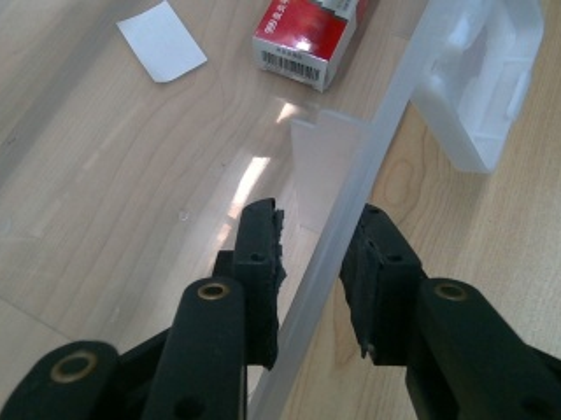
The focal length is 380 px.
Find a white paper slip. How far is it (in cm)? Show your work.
Position in the image: (162, 41)
Edge pixels: (137, 58), (184, 27)
Size in pixels = sqrt((184 - 137)^2 + (58 - 27)^2) = 56 px
Real size: about 3.2 cm
Distance from the camera = focal length * real size / size in pixels = 380 * 3.2 / 56 = 21.7 cm
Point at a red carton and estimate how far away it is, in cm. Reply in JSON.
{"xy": [307, 41], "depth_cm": 18.6}
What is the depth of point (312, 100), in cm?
19.9
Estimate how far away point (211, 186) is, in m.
0.186
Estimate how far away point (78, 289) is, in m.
0.174
